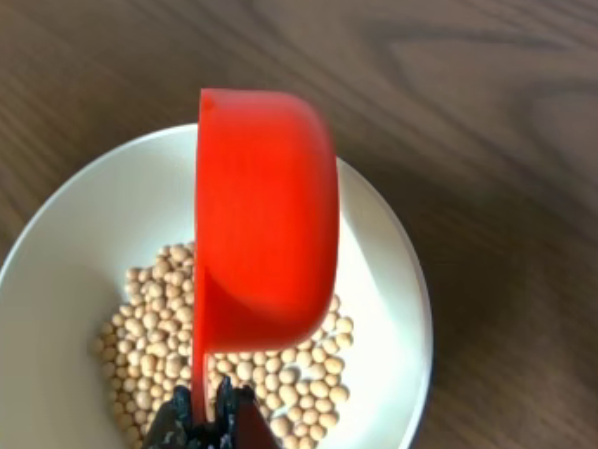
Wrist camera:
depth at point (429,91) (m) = 0.344
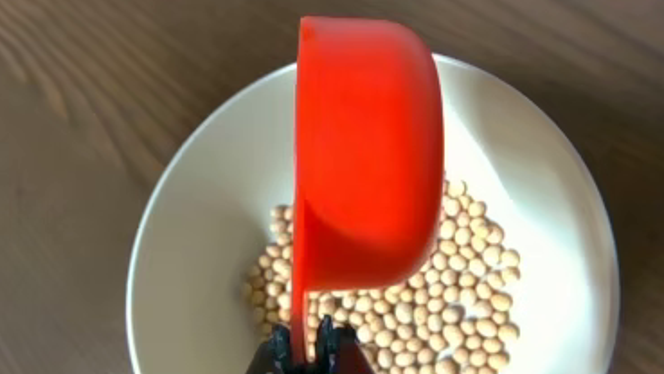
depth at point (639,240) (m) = 0.269
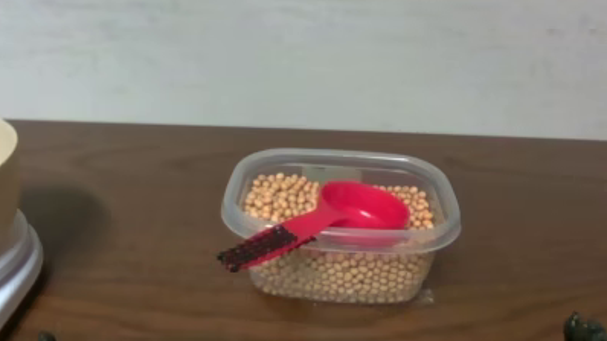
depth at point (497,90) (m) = 0.599
